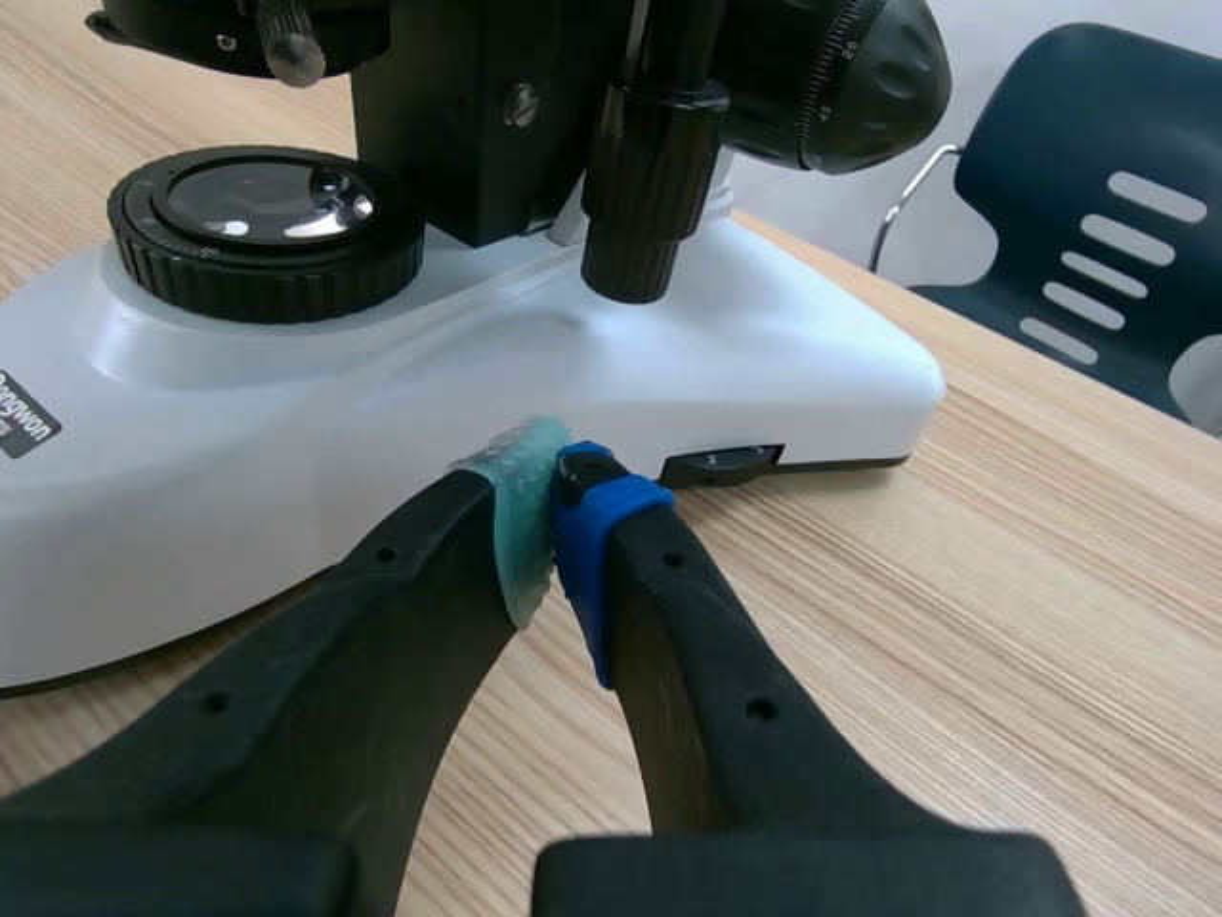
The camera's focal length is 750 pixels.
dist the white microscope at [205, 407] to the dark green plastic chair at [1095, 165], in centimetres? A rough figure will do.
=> 104 centimeters
